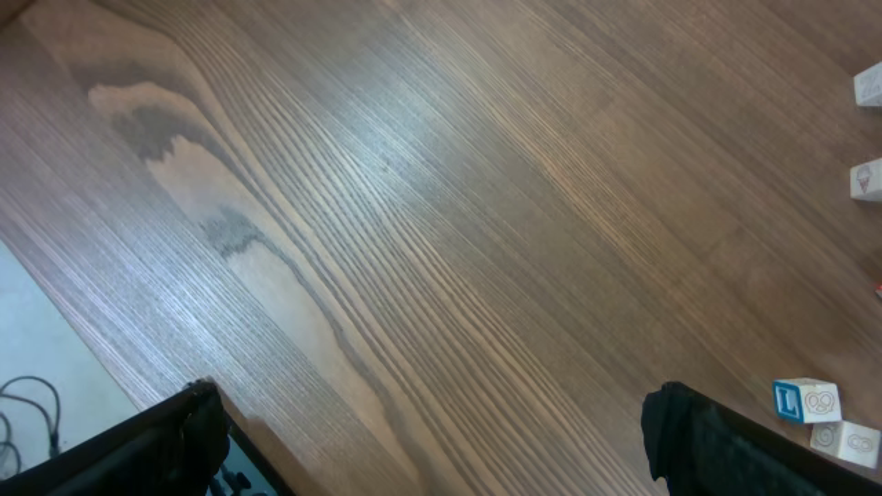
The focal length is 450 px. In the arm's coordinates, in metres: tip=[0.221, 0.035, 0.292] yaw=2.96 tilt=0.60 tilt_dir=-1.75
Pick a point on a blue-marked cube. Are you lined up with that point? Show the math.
Blue-marked cube: at (808, 400)
Going straight down, the gripper lands at: (442, 336)
Offset right in the picture: about 0.298 m
Offset up in the picture: about -0.049 m
Picture right, in the arm's axes = (cos(yaw), sin(yaw)) = (cos(2.96), sin(2.96)) = (-0.984, 0.181)
Picture up, in the arm's axes = (-sin(yaw), cos(yaw)) = (-0.181, -0.984)
Move = offset right * picture right + offset up * picture up = 0.298 * (-0.984, 0.181) + (-0.049) * (-0.181, -0.984) = (-0.284, 0.102) m
Goal = tip + move = (0.221, 0.035) + (-0.284, 0.102) = (-0.063, 0.137) m
Length of the move = sqrt((-0.284)^2 + 0.102^2) = 0.302 m
Lined up (within 0.02 m)? 0.302 >= 0.02, so no
